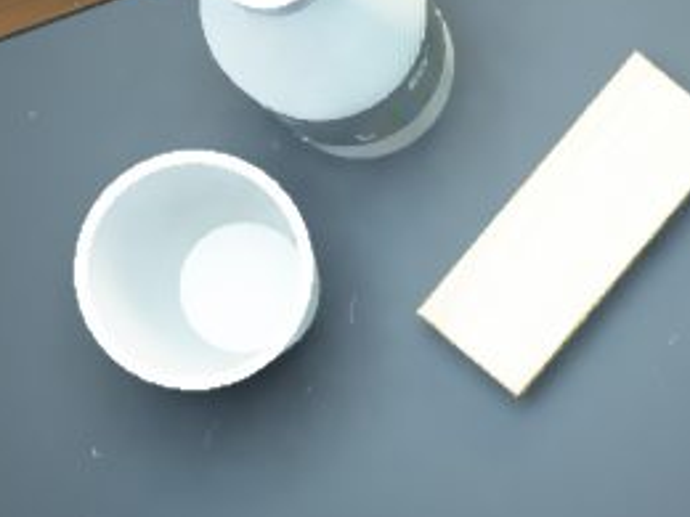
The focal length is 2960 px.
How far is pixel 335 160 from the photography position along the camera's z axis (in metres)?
0.944

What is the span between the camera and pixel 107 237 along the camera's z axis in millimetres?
856

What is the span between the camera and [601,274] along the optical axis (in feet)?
2.975

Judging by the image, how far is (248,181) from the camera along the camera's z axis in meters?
0.850

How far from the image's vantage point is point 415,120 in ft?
2.975

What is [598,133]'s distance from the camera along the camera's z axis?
91.0 centimetres

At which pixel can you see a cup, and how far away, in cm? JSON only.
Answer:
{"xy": [195, 271], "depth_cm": 94.3}

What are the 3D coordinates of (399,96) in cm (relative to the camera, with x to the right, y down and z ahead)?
(1.5, -4.6, 84.5)

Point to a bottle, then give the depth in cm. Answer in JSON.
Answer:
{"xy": [325, 19], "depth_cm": 75.7}

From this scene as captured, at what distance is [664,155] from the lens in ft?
2.976

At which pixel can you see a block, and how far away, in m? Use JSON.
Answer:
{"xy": [577, 224], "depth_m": 0.909}

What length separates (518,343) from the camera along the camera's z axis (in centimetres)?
90.8
